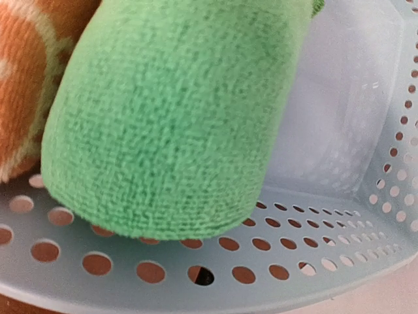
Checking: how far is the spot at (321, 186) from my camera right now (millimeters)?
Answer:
175 mm
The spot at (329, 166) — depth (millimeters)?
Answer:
173 mm
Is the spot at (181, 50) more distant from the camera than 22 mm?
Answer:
yes
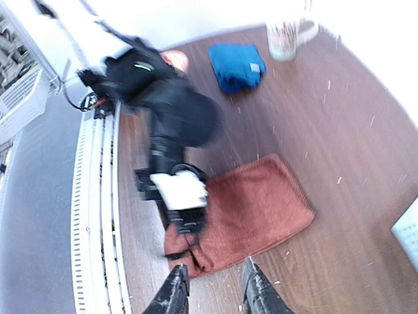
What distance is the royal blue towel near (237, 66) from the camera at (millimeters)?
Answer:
504 mm
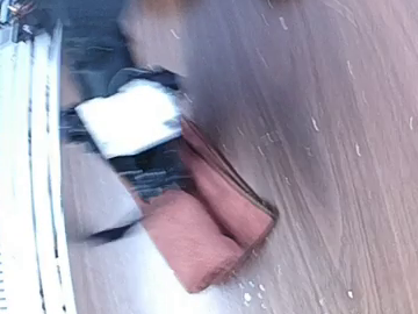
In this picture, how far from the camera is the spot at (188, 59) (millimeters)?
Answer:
428 mm
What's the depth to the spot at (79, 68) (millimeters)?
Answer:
279 mm
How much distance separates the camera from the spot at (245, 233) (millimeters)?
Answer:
343 mm
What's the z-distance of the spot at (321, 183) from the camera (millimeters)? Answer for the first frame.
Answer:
174 mm
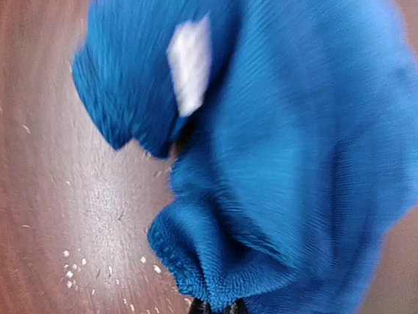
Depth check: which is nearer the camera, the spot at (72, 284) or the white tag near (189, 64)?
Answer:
the white tag near (189, 64)
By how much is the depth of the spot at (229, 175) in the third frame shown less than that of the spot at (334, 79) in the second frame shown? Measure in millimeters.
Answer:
100 mm
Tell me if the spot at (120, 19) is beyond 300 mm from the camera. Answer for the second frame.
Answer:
yes
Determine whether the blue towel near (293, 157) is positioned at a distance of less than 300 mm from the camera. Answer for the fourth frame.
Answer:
yes
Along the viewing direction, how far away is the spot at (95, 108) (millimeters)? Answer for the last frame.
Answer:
99 mm
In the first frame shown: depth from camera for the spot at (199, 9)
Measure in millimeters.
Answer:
45 mm
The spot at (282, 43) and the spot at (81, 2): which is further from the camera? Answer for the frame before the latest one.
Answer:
the spot at (282, 43)
